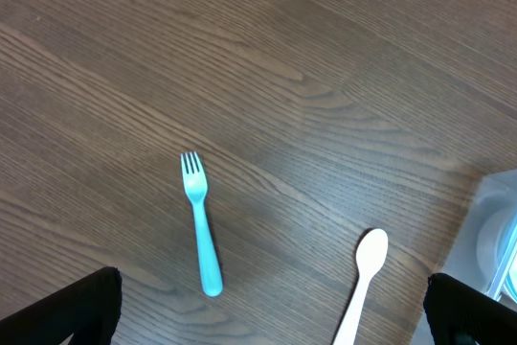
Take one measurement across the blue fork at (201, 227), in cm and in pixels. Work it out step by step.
True size ≈ 15.9 cm
Edge pixels: (190, 152), (212, 296)
Size in the image = √((212 − 190)² + (296 − 152)²) = 146 px
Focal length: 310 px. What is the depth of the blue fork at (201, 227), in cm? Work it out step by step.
Distance = focal length × true size ÷ size in the image = 310 × 15.9 ÷ 146 = 33.8 cm
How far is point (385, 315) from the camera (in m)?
0.350
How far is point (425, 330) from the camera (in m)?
0.351
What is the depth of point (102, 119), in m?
0.352
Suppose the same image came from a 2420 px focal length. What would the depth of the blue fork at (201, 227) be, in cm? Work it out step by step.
Distance = focal length × true size ÷ size in the image = 2420 × 15.9 ÷ 146 = 263.5 cm
